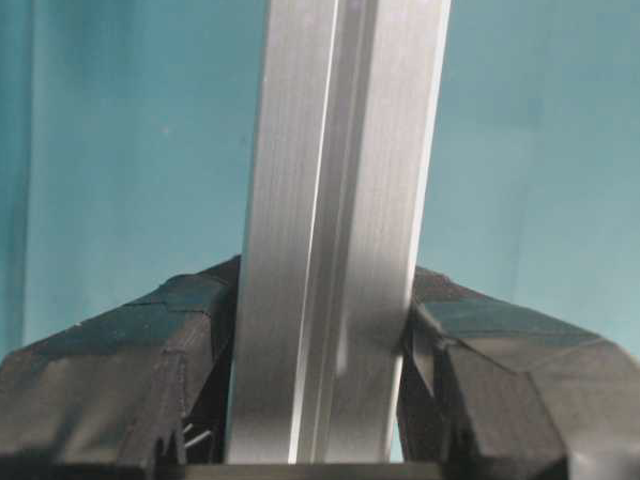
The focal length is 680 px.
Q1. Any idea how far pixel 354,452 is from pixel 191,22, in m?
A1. It's about 0.31 metres.

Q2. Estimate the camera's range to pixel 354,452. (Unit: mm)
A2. Estimated at 122 millimetres.

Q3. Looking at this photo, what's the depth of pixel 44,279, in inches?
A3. Depth: 16 inches.

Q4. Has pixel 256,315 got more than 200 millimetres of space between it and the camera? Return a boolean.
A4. False

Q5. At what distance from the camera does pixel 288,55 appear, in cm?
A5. It's roughly 11 centimetres from the lens.

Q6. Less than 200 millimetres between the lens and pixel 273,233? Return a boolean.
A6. True

